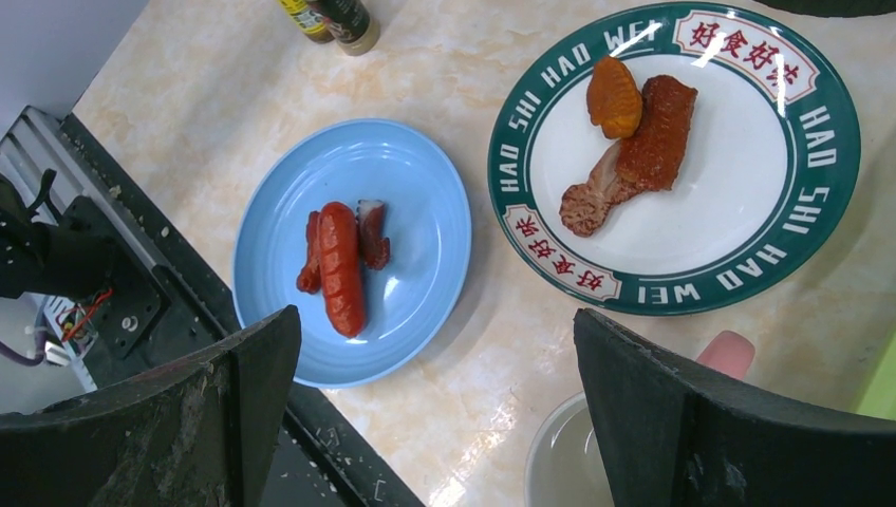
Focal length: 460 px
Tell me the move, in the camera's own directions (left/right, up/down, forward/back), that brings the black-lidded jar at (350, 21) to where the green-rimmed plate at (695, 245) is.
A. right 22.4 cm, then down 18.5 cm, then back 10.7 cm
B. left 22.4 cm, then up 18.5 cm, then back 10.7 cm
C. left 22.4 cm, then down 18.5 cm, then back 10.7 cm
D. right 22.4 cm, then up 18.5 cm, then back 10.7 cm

A

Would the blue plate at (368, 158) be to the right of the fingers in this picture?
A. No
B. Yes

A

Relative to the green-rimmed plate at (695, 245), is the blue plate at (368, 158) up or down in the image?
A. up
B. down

A

